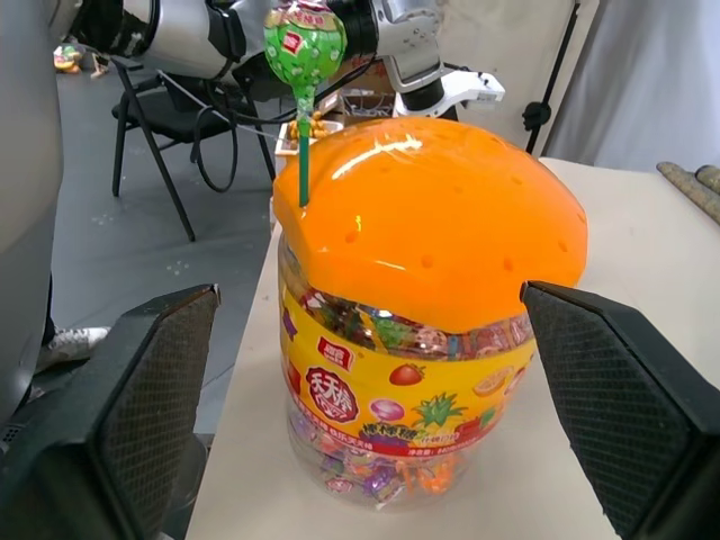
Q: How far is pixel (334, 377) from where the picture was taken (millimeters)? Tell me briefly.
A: The distance from the camera to pixel (334, 377) is 205 millimeters.
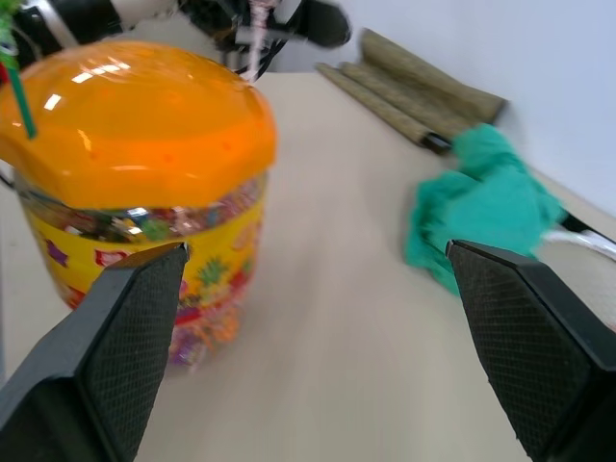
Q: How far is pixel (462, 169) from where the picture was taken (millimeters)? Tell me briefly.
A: The distance from the camera to pixel (462, 169) is 537 millimeters.
